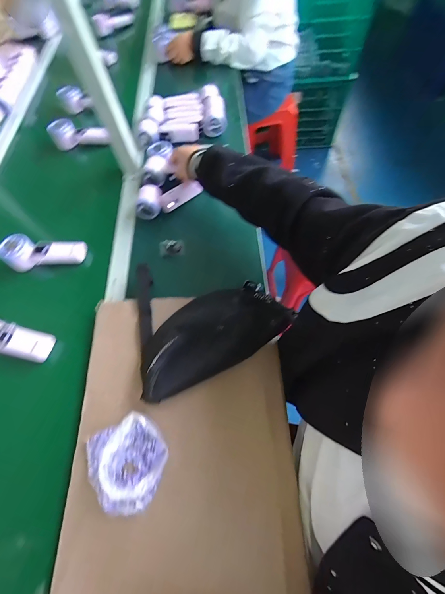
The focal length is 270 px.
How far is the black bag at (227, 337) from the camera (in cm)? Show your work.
Edge pixels: (142, 389), (294, 312)
True size ≈ 29.9 cm
Size in the image = √((294 - 142)² + (389 - 312)²) = 170 px
Depth = focal length × true size / size in the image = 270 × 29.9 / 170 = 47.5 cm
